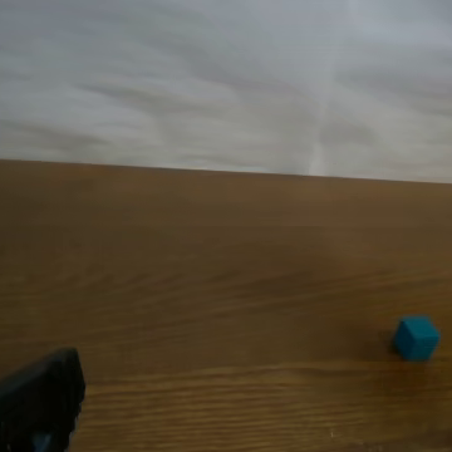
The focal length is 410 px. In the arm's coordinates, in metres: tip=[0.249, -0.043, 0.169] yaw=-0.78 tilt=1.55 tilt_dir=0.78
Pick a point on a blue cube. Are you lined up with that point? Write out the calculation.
Blue cube: pixel (417, 333)
Spot straight below the gripper: below the image
Offset right in the image ≈ 0.138 m
Offset up in the image ≈ 0.205 m
Image right, in the arm's axes = (cos(yaw), sin(yaw)) = (cos(-0.78), sin(-0.78)) = (0.711, -0.703)
Image up, in the arm's axes = (-sin(yaw), cos(yaw)) = (0.703, 0.711)
Move = offset right × image right + offset up × image up = 0.138 × (0.711, -0.703) + 0.205 × (0.703, 0.711) = (0.242, 0.049) m
Target = tip + move = (0.249, -0.043) + (0.242, 0.049) = (0.491, 0.006) m
Length of the move = √(0.242² + 0.049²) = 0.247 m
Lined up (within 0.02 m)? 0.247 ≥ 0.02, so no
